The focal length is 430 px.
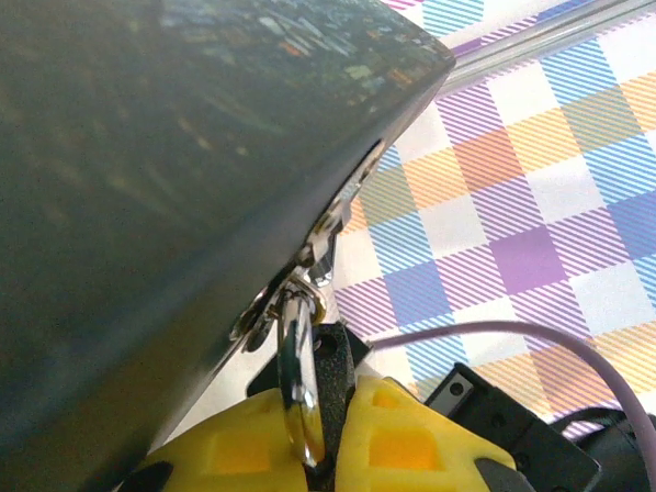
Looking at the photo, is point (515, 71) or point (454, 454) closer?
point (454, 454)

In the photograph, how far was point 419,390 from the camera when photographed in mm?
677

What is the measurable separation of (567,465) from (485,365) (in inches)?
21.25

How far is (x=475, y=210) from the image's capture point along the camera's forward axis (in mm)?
708

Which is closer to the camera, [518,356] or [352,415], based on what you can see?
[352,415]

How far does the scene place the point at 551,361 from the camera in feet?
2.082

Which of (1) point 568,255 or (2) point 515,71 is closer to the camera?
(1) point 568,255

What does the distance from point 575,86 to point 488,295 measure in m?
0.369

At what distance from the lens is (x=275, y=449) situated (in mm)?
68

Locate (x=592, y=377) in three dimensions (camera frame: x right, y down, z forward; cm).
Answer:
(37.6, 18.6, 61.4)

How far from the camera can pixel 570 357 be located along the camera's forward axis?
62.8 cm

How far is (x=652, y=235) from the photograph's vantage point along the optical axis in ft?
2.078

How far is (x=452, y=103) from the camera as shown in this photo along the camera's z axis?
29.65 inches

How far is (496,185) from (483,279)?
0.513 ft

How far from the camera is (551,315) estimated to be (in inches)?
25.52

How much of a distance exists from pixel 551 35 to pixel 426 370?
57.0 centimetres

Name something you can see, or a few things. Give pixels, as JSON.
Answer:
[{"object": "small dark padlock", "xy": [341, 364]}]

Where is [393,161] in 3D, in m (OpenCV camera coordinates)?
(0.115, -0.148, 0.762)
